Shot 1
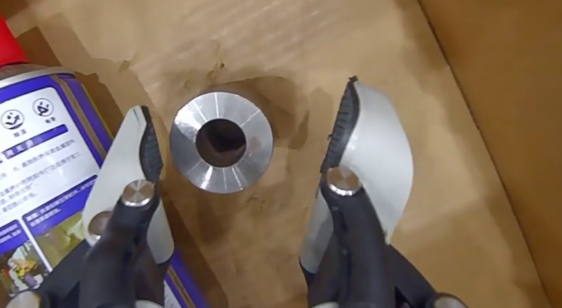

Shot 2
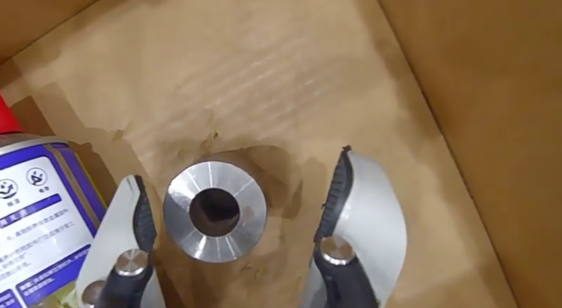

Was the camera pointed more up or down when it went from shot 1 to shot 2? Up.
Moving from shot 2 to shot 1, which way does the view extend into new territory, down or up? Down.
